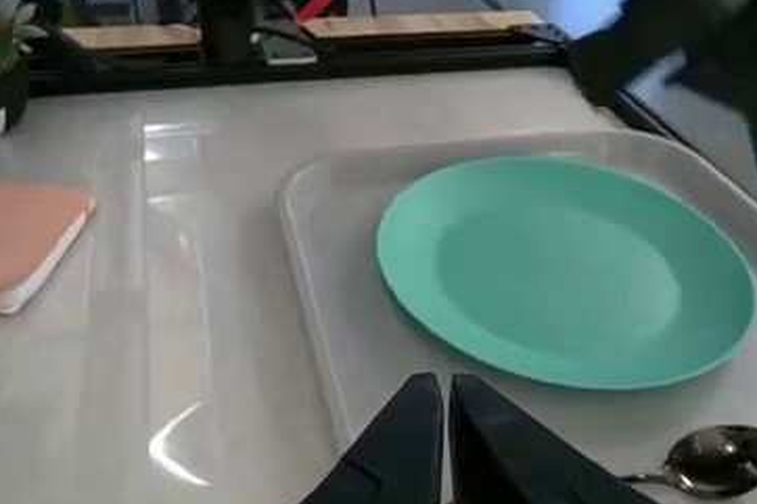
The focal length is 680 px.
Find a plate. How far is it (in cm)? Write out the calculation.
Location: (553, 264)
Edge pixels: (382, 216), (746, 327)
Apparent span = sqrt((746 - 382)**2 + (327 - 216)**2) = 381 px
True span ~ 23.9 cm
Distance from the camera = focal length * true span / apparent span = 680 * 23.9 / 381 = 42.7 cm
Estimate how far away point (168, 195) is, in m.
0.515
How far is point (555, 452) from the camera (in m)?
0.076
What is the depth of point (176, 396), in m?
0.368
